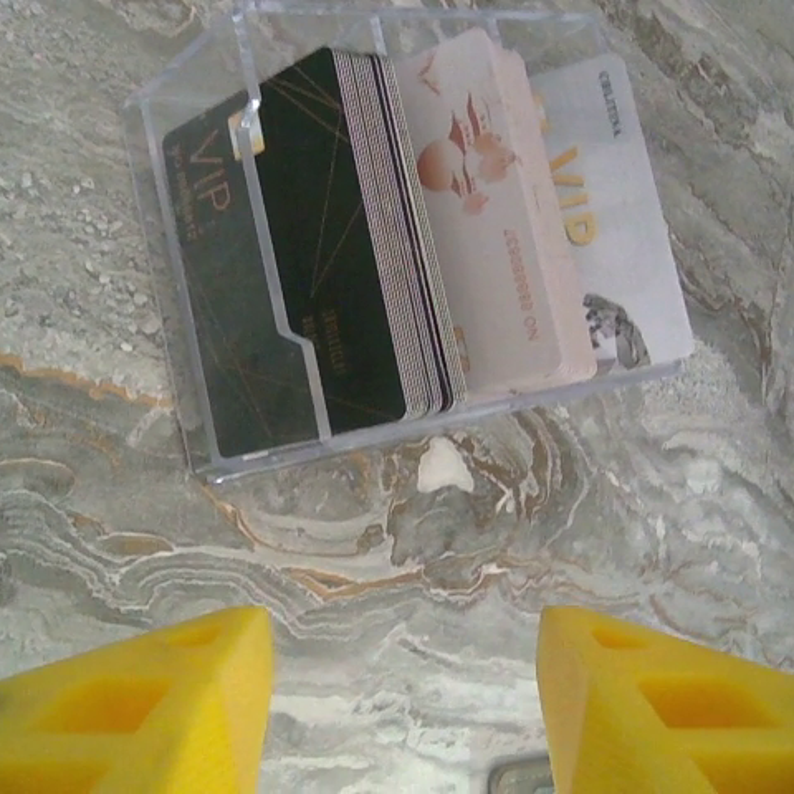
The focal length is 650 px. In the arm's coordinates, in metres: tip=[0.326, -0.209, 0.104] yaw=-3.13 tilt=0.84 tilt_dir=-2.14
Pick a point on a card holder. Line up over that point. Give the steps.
Card holder: pixel (248, 387)
Going straight down, the gripper lands at: (224, 600)
Gap right in the picture ≈ -0.004 m
Gap up in the picture ≈ 0.050 m
Picture right, in the arm's axes = (cos(yaw), sin(yaw)) = (cos(-3.13), sin(-3.13)) = (-1.000, -0.012)
Picture up, in the arm's axes = (-sin(yaw), cos(yaw)) = (0.012, -1.000)
Move = gap right × picture right + gap up × picture up = -0.004 × (-1.000, -0.012) + 0.050 × (0.012, -1.000) = (0.005, -0.050) m
Target = tip + move = (0.326, -0.209) + (0.005, -0.050) = (0.331, -0.259) m
Distance to move = √(0.005² + (-0.050)²) = 0.050 m
Lined up to begin with (within 0.02 m)? 0.050 ≥ 0.02, so no
